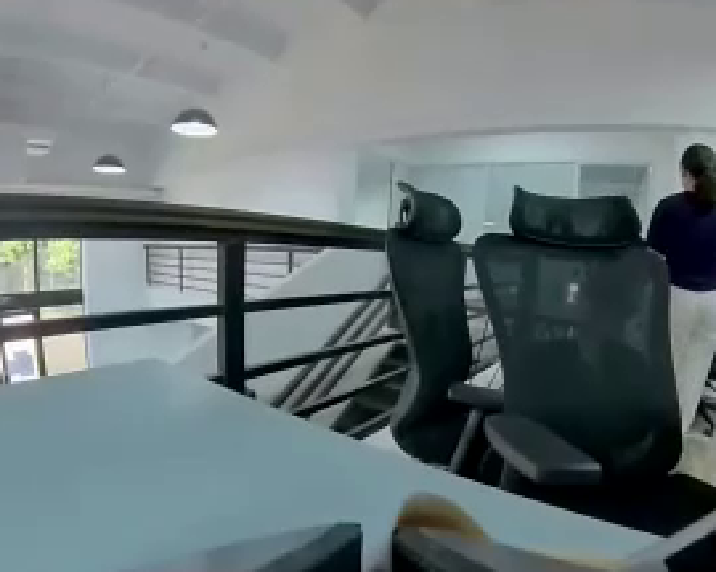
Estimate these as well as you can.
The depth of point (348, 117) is fourteen feet.
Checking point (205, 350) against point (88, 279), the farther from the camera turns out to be point (88, 279).
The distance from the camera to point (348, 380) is ten feet.
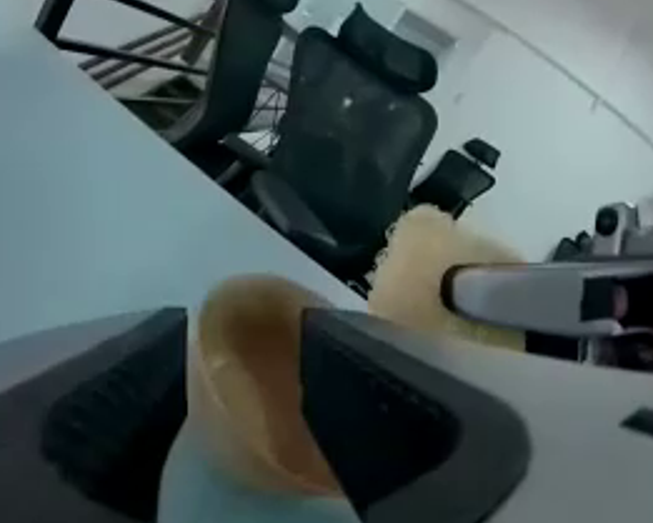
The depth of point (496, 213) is twelve feet.
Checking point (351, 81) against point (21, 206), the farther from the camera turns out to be point (351, 81).
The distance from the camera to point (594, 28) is nine feet.
